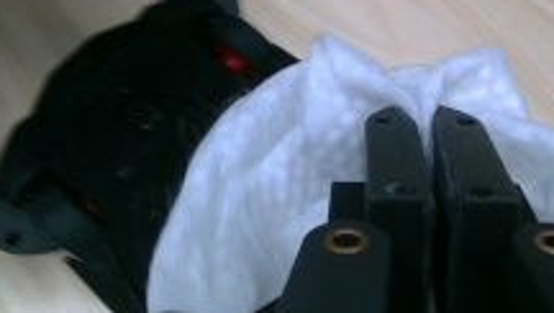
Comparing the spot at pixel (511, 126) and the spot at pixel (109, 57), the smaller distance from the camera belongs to the spot at pixel (511, 126).
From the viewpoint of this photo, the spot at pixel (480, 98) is 0.091 m away.
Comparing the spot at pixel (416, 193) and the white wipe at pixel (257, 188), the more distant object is the white wipe at pixel (257, 188).
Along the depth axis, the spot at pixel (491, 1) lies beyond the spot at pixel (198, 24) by 0.041 m.
